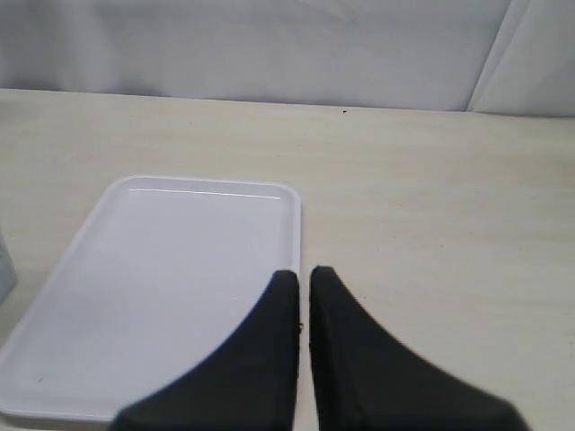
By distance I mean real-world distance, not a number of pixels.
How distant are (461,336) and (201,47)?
1.669ft

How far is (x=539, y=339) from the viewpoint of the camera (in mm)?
339

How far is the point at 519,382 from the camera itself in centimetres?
30.8

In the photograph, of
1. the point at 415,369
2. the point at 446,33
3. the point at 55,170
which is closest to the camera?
the point at 415,369

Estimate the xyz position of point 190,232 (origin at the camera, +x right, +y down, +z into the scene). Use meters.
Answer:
(-0.092, 0.032, 0.421)

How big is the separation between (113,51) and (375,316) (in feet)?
1.77

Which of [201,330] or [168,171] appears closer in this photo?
[201,330]

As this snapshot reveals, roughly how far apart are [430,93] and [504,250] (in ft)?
1.03

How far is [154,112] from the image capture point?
63.9cm

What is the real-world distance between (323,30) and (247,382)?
608 millimetres

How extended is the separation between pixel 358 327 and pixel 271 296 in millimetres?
22

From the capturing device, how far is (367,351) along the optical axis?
0.242ft

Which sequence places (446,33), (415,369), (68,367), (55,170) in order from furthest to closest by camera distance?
(446,33), (55,170), (68,367), (415,369)

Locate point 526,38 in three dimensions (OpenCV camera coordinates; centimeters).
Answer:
(32.1, -21.4, 59.7)

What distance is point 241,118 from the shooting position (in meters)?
0.64

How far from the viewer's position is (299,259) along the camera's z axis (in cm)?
38.3

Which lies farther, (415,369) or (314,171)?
(314,171)

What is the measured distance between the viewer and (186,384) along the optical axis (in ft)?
0.21

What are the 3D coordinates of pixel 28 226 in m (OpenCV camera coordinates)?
(-0.243, 0.027, 0.420)

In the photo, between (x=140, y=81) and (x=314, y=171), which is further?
(x=140, y=81)

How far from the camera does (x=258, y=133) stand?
600 mm

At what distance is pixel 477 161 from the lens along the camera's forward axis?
56.4 cm

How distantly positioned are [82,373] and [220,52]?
476mm
